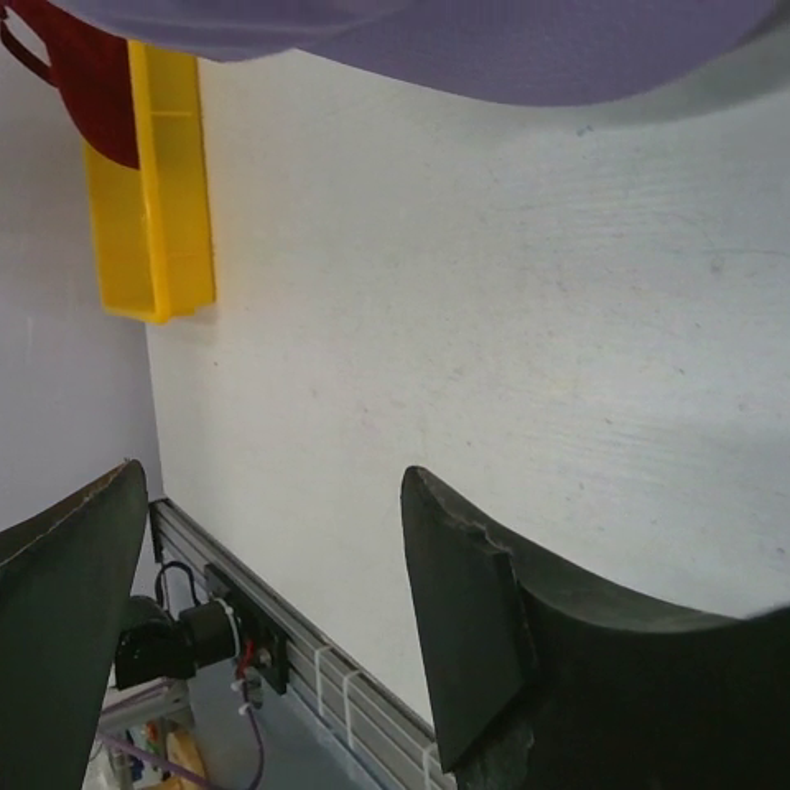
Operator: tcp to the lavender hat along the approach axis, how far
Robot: about 0.118 m
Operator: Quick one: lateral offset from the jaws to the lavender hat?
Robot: right by 0.077 m
